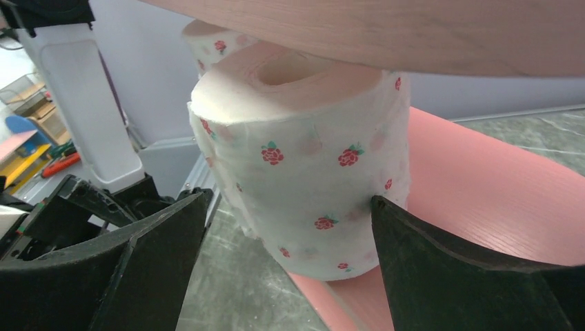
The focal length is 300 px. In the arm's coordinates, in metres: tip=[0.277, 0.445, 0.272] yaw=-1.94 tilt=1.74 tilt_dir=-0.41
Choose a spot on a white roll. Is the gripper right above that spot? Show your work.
White roll: at (299, 115)
Where the gripper would land: (286, 201)
Offset right in the image ≈ 0.018 m
Offset up in the image ≈ -0.013 m (measured parallel to the ground, though from here the point appears above the landing spot)
Image right, in the arm's axes = (cos(yaw), sin(yaw)) = (cos(-1.94), sin(-1.94)) = (-0.361, -0.933)
Image up, in the arm's axes = (-sin(yaw), cos(yaw)) = (0.933, -0.361)
Move = offset right × image right + offset up × image up = 0.018 × (-0.361, -0.933) + (-0.013) × (0.933, -0.361) = (-0.019, -0.012) m
Goal = tip + move = (0.277, 0.445) + (-0.019, -0.012) = (0.258, 0.433) m
Length of the move = √((-0.019)² + (-0.012)²) = 0.022 m
Lined up (within 0.02 m)? 0.022 ≥ 0.02, so no
